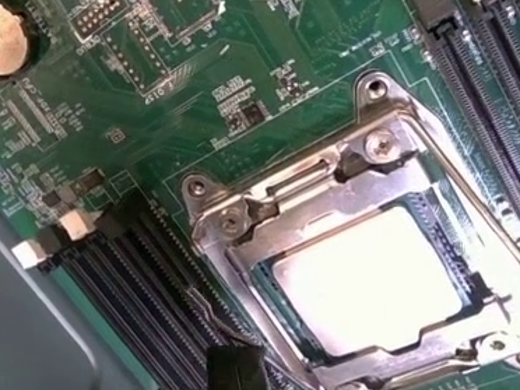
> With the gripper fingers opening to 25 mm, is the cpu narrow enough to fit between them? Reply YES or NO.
NO.
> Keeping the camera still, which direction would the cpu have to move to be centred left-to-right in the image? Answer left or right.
Left.
